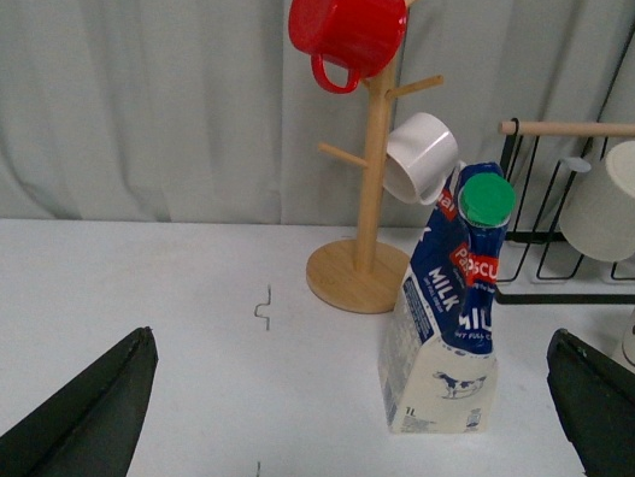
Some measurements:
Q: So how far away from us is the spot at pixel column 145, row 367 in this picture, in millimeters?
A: From the lens, the spot at pixel column 145, row 367 is about 94 mm away.
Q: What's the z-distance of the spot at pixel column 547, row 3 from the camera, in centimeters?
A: The distance from the camera to the spot at pixel column 547, row 3 is 47.9 cm.
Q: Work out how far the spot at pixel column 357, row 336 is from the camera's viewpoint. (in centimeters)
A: The z-distance from the camera to the spot at pixel column 357, row 336 is 47.1 cm.
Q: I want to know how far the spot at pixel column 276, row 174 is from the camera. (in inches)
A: Looking through the camera, the spot at pixel column 276, row 174 is about 22.9 in away.
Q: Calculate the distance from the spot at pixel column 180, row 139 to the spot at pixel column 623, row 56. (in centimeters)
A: The vector from the spot at pixel column 180, row 139 to the spot at pixel column 623, row 56 has a length of 49.1 cm.
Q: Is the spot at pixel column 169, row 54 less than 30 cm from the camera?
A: no
